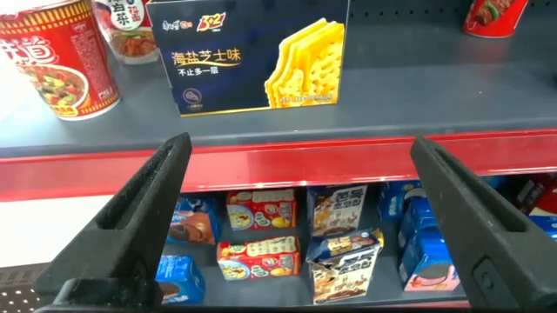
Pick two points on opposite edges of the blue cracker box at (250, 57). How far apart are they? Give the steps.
Real size ≈ 14.8 cm
Edge pixels: (162, 57), (341, 57)
Apparent size = 341 − 162 = 179 px
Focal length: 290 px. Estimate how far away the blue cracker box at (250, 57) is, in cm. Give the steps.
Depth = focal length × real size / apparent size = 290 × 14.8 / 179 = 24.0 cm
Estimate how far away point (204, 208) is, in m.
0.555
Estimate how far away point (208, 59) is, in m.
0.234
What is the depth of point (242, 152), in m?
0.243
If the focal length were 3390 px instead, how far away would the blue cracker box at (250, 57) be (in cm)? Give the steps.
Depth = focal length × real size / apparent size = 3390 × 14.8 / 179 = 280.3 cm
